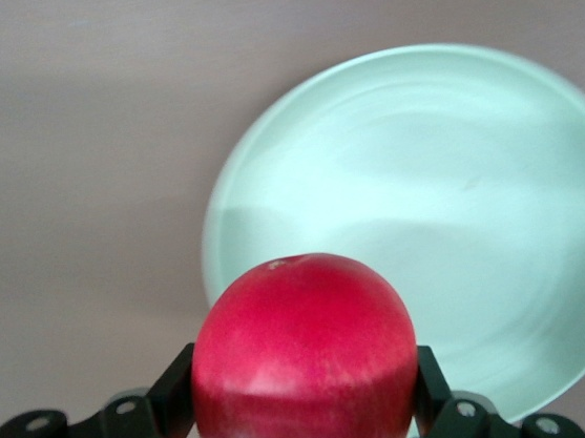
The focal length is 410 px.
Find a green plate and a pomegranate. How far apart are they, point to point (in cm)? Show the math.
Green plate: pixel (456, 168), depth ≈ 22.2 cm
Pomegranate: pixel (305, 372), depth ≈ 10.6 cm
Difference across the image ≈ 9.8 cm
Depth difference = 22.2 - 10.6 = 11.6 cm
Total distance = √(difference across the image² + depth difference²) = √(9.8² + 11.6²) = 15.2 cm
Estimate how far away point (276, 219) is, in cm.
23.1
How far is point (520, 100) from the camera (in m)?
0.203
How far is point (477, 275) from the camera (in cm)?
24.1
